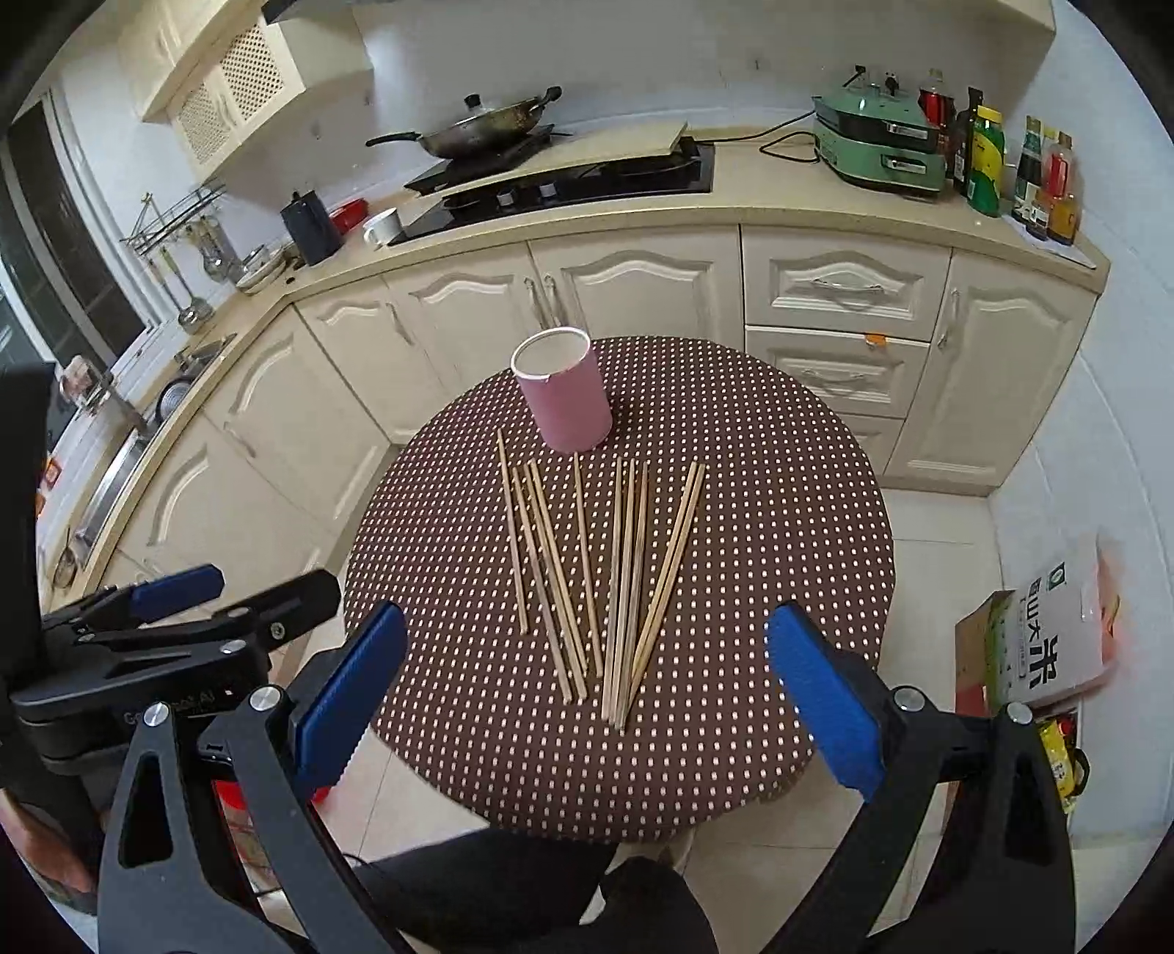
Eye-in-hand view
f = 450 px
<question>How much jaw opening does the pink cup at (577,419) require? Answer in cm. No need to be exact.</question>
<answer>It measures about 8 centimetres.</answer>
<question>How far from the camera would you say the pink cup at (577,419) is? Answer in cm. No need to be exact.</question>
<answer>The pink cup at (577,419) sits about 45 centimetres away.</answer>
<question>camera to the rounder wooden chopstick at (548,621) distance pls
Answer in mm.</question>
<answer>It's roughly 368 millimetres from the lens.</answer>
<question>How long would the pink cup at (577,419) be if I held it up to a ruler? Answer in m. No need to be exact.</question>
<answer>Probably 0.13 metres.</answer>
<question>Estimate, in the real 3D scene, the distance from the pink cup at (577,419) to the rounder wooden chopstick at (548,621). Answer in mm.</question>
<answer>About 197 millimetres.</answer>
